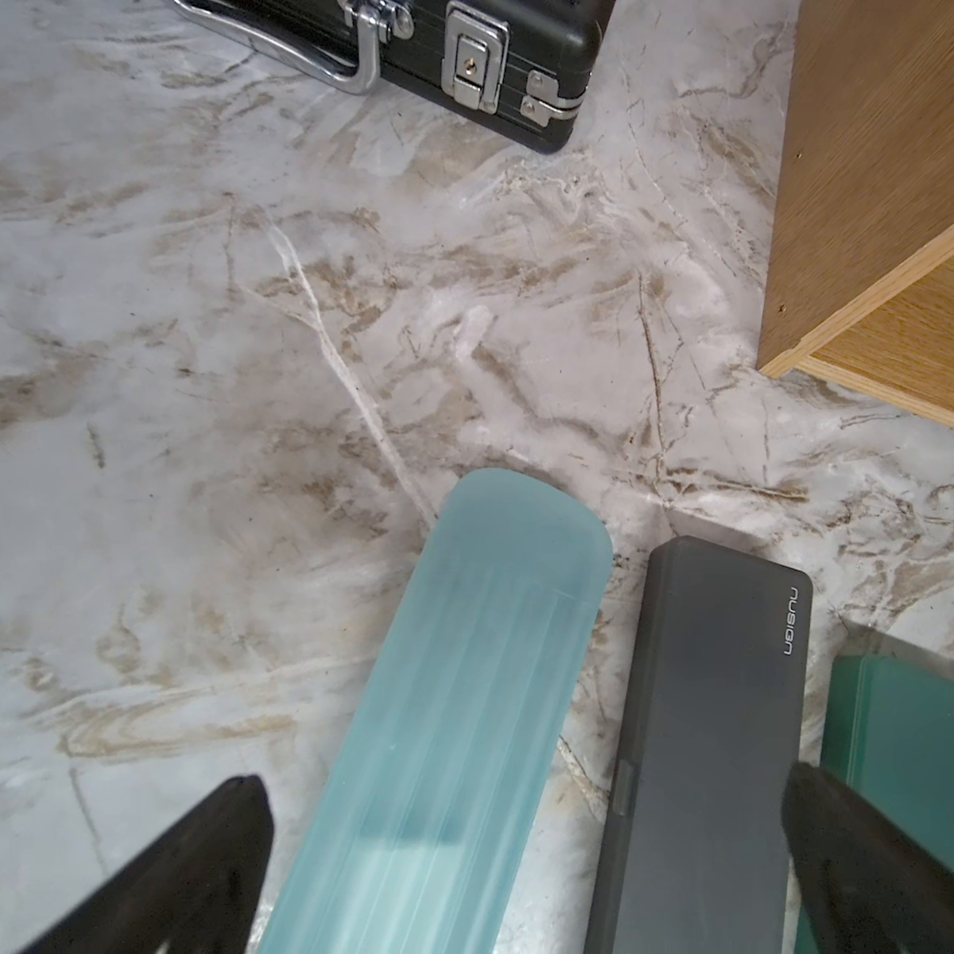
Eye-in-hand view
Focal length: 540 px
The horizontal and vertical correction to target the large black briefcase at (475, 51) is 1 inch to the left and 6 inches up.
Compared with the fingertips, the black case at (696, 742) sits off to the side by 3 inches to the right.
Along the tool axis, the black case at (696, 742) sits beyond the tool tip by 3 inches.
Moving straight along its axis, the tool tip reaches the level of the large black briefcase at (475, 51) after 9 inches.
